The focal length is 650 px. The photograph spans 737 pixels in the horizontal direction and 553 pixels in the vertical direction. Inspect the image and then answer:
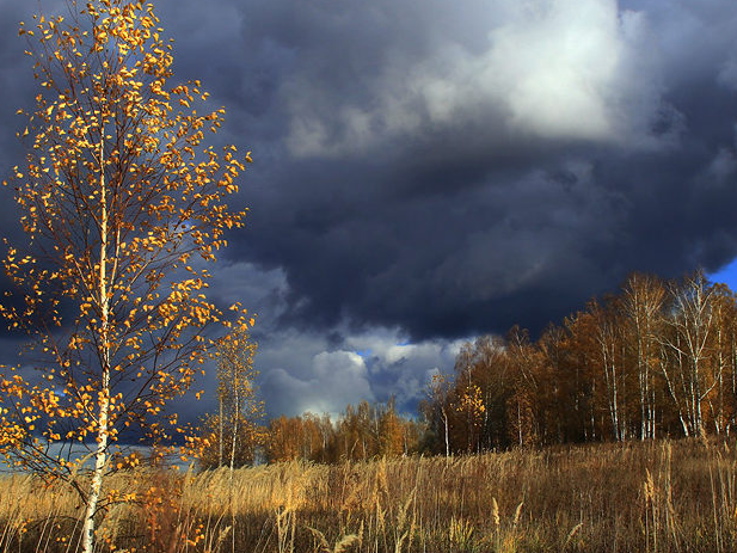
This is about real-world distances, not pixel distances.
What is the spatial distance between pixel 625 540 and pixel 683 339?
1255 inches

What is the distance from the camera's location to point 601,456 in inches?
575

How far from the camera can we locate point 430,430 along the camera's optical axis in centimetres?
5617

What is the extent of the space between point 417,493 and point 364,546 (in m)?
2.37

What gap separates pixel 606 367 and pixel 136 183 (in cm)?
3110

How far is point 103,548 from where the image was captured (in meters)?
7.80

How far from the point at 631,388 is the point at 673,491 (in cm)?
2743

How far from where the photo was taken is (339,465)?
14713mm

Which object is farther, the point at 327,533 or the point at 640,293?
the point at 640,293

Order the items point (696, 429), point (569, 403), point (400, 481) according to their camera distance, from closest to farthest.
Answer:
1. point (400, 481)
2. point (696, 429)
3. point (569, 403)

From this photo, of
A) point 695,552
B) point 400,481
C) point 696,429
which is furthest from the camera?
point 696,429

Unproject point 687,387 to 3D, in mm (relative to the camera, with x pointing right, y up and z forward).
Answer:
(16141, -5651, 33100)

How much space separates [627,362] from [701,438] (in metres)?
16.7

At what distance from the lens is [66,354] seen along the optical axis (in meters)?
6.15

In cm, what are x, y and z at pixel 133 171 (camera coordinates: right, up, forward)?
(-240, 106, 664)

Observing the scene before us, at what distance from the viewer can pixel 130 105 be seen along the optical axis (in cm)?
662

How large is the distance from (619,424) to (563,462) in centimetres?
2318

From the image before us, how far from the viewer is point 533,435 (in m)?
30.8

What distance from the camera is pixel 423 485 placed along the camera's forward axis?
11.2 metres

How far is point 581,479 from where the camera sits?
11536 millimetres

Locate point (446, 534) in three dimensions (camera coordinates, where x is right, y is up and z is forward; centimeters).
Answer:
(90, -301, 754)

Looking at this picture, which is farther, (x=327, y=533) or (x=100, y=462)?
(x=327, y=533)

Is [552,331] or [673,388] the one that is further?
[552,331]
